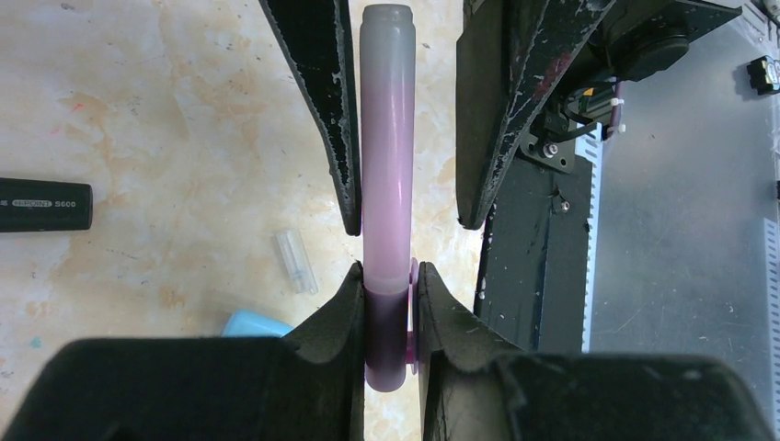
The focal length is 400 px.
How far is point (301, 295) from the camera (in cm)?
25.4
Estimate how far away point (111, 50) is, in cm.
22.4
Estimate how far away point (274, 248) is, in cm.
25.1
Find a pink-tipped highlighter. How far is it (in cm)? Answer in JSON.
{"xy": [388, 28], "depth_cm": 9.4}
